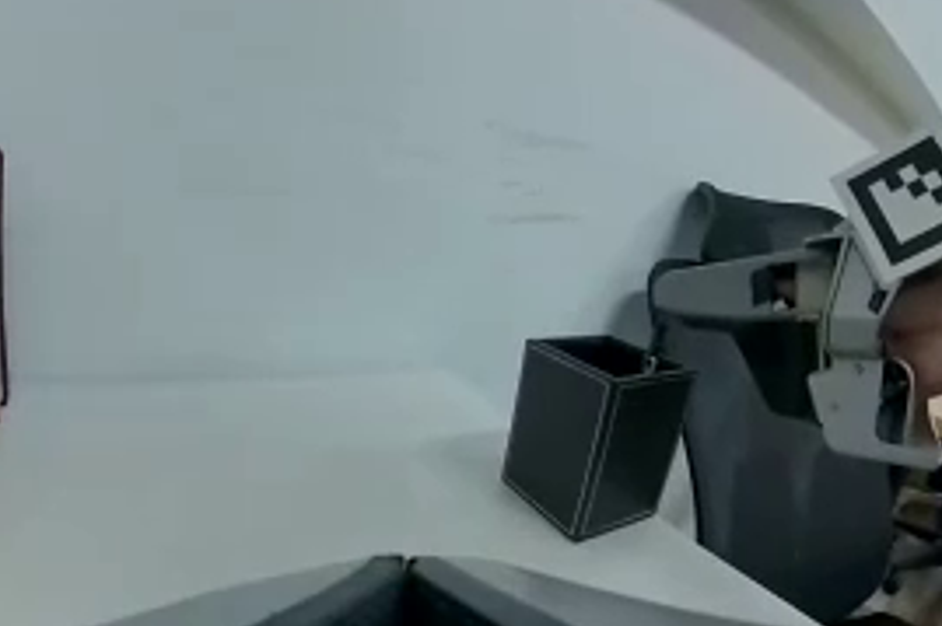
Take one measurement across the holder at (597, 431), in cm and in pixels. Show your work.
True size ~ 11.4 cm
Edge pixels: (514, 424), (672, 452)
Size in pixels = sqrt((672 - 514)**2 + (452 - 424)**2) = 160 px
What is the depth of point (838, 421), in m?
0.23
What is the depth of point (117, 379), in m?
0.49
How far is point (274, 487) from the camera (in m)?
0.36
